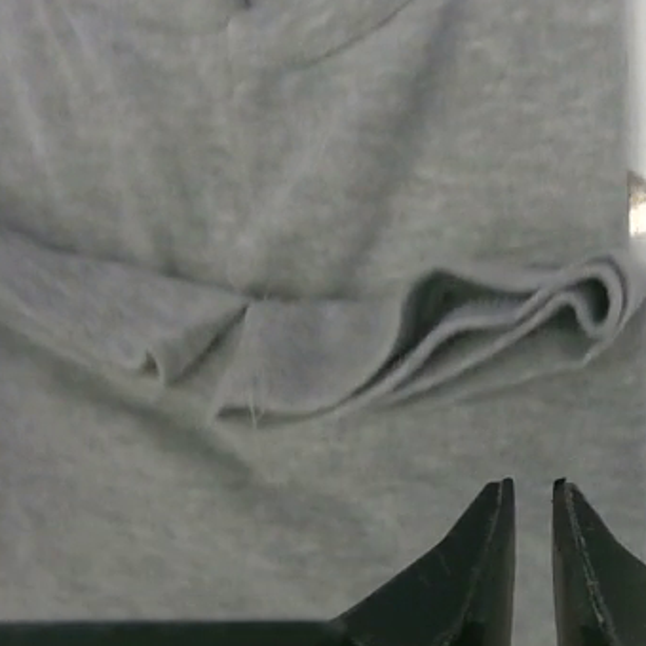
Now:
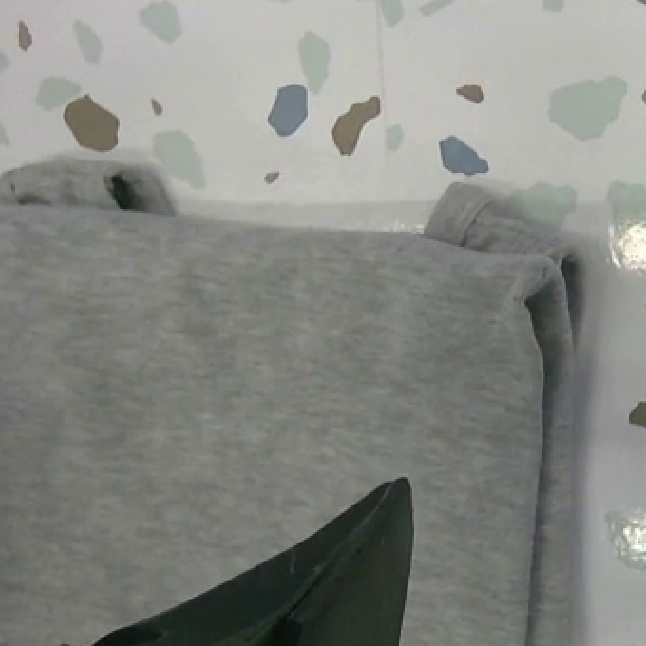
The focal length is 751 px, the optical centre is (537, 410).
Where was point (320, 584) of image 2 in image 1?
on the gripper
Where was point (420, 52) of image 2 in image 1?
out of view
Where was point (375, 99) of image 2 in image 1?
out of view
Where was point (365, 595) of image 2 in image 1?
on the gripper
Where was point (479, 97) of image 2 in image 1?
out of view
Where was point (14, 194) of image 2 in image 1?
out of view
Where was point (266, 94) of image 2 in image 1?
out of view
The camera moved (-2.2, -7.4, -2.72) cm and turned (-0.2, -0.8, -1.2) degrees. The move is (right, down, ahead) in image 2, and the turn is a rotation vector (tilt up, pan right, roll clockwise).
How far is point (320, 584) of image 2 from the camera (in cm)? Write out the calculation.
In image 1: it moves with the camera, so can't triangulate
Depth: about 9.2 cm
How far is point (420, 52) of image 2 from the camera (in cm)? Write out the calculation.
In image 1: out of view, so can't triangulate
Depth: about 21.2 cm
